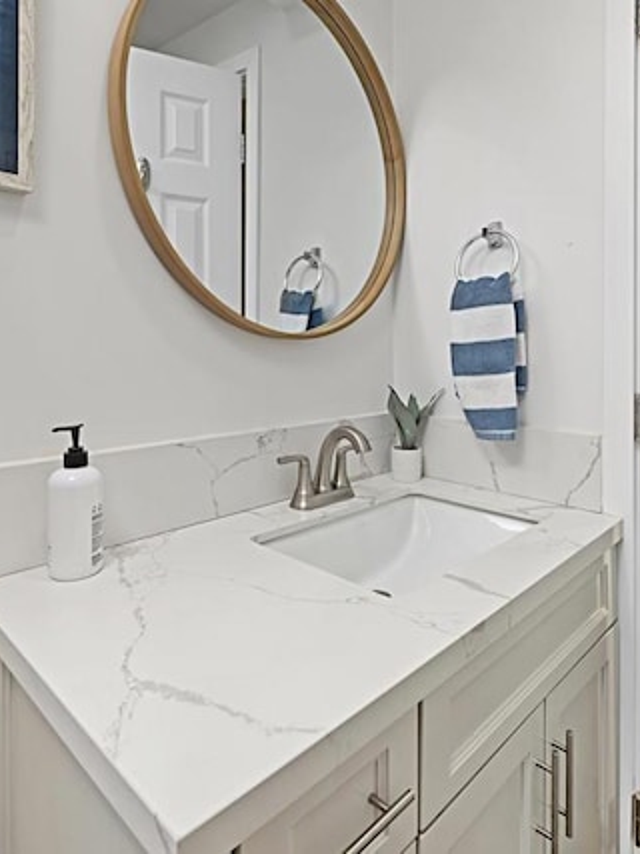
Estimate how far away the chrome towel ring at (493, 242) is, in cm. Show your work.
Edge pixels: (456, 256), (520, 256)
True size ≈ 14.6 cm
Size in the image = 520 - 456 = 64 px
Focal length ≈ 610 px
Distance from the camera = focal length × true size / size in the image = 610 × 14.6 / 64 = 139.2 cm
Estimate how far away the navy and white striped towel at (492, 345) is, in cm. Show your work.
Edge pixels: (486, 276), (489, 440)
True size ≈ 36.8 cm
Size in the image = √((489 - 486)² + (440 - 276)²) = 164 px
Distance from the camera = focal length × true size / size in the image = 610 × 36.8 / 164 = 136.9 cm
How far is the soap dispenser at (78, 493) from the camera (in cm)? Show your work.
Edge pixels: (76, 423), (74, 580)
True size ≈ 23.1 cm
Size in the image = √((76 - 74)² + (580 - 423)²) = 157 px
Distance from the camera = focal length × true size / size in the image = 610 × 23.1 / 157 = 89.8 cm
